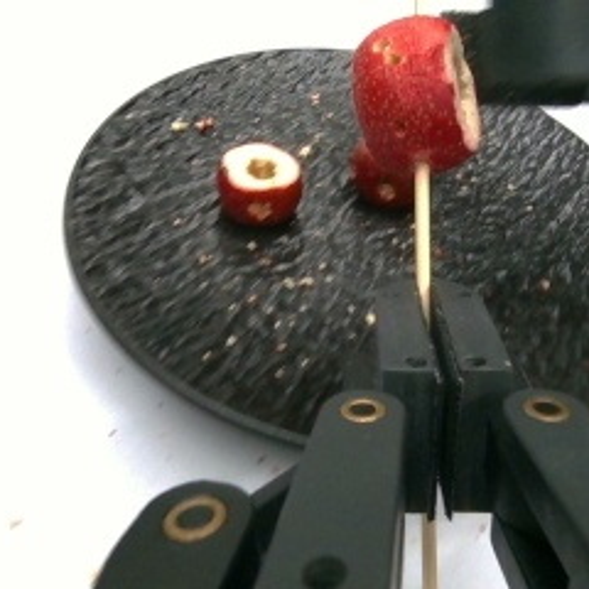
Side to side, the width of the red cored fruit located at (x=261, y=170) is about 2.8 centimetres.
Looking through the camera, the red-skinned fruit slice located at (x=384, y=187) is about 19.9 centimetres away.
